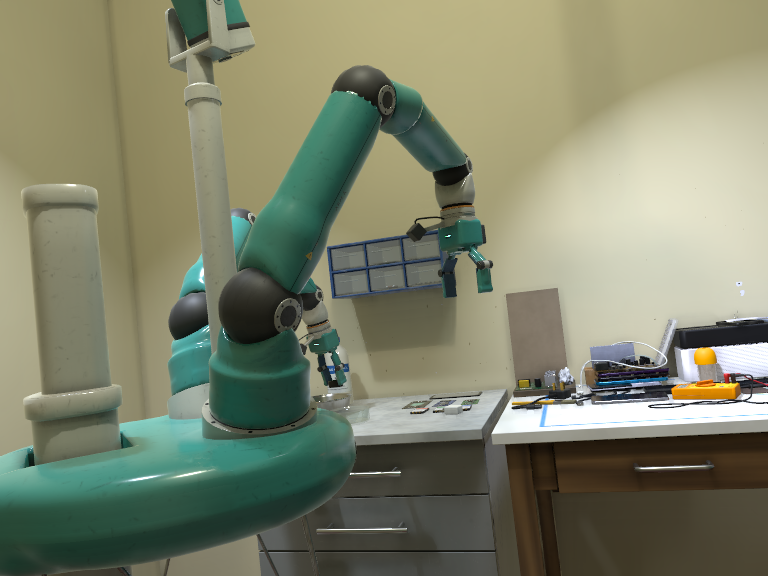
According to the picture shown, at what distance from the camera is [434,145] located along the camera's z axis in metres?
1.005

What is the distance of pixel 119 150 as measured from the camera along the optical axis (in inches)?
83.90

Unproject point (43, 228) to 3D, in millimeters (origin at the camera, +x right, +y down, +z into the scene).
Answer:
(-455, -79, 819)

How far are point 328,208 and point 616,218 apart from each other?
3.670 ft

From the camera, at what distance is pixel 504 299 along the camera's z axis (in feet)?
5.762

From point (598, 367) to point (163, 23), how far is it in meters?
1.788

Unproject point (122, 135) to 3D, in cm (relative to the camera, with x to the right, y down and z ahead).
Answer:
(-91.2, -53.2, 213.8)

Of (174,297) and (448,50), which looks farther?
(174,297)

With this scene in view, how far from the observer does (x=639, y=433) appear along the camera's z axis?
3.584 feet

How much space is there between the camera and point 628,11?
167.1 centimetres

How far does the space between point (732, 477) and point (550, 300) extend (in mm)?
726

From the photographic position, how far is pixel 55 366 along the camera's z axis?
0.810 m

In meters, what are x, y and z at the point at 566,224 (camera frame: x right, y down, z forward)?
(0.509, -0.177, 1.710)

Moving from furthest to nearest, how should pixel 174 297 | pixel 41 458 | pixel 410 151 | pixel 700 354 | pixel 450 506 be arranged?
pixel 174 297 → pixel 700 354 → pixel 450 506 → pixel 410 151 → pixel 41 458

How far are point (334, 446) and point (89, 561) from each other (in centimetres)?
30.5

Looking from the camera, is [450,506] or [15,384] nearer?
[450,506]

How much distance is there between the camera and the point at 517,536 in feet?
3.855

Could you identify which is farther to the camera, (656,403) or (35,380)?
(35,380)

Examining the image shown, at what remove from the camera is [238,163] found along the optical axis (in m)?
2.007

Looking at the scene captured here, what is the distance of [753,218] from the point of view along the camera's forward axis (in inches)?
62.15

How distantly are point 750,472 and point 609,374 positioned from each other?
0.470 metres

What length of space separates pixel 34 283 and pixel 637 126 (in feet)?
4.890

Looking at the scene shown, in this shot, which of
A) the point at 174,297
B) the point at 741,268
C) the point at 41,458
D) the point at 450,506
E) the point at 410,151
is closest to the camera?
the point at 41,458
